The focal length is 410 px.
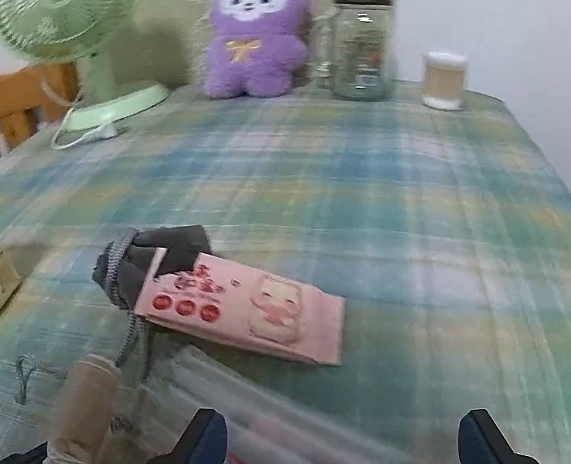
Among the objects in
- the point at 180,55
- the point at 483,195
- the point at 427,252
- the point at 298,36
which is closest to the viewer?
the point at 427,252

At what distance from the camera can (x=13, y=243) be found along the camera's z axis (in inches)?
11.40

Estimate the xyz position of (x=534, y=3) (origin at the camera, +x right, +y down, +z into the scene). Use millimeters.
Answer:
(338, -358, 455)

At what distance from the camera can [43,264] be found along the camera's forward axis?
0.257 metres

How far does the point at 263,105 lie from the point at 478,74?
1.060 feet

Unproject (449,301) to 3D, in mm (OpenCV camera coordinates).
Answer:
(84, 34, 196)

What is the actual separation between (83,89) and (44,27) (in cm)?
28.7

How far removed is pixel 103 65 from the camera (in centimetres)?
54.2

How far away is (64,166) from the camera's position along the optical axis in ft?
1.349

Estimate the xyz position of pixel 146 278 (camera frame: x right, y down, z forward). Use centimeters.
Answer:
(-6.5, 2.0, 18.4)

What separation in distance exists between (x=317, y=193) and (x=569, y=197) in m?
0.213

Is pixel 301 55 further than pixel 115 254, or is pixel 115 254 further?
pixel 301 55

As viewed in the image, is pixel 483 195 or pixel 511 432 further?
pixel 483 195

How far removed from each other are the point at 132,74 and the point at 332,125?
0.434m

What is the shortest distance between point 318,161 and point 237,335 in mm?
209

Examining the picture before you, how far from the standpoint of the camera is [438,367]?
0.162 meters

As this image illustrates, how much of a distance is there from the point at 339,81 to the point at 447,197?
277 millimetres

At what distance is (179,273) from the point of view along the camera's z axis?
18.1 cm

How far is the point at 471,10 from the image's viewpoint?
492 millimetres

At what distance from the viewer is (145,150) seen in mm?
408

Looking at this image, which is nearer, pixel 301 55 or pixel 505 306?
pixel 505 306

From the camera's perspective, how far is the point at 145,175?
354 millimetres

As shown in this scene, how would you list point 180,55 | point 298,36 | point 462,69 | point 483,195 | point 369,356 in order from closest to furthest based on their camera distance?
1. point 369,356
2. point 483,195
3. point 462,69
4. point 298,36
5. point 180,55
